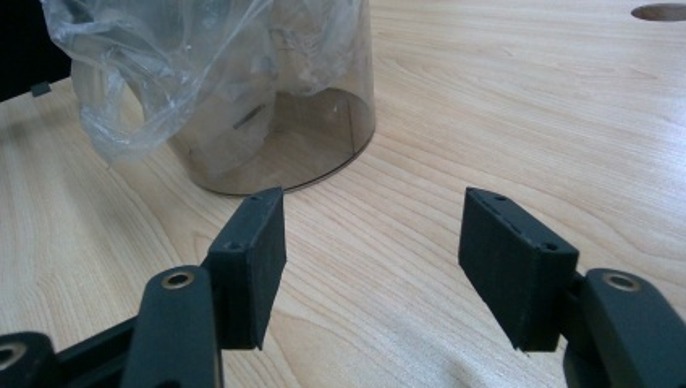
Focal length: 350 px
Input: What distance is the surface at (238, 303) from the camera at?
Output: The distance between the lens and the surface at (238, 303) is 7cm.
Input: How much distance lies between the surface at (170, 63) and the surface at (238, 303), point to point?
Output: The straight-line distance between the surface at (170, 63) and the surface at (238, 303) is 13cm.
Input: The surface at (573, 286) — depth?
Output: Looking through the camera, the surface at (573, 286) is about 7cm away.
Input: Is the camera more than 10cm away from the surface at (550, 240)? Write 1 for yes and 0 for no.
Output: 0
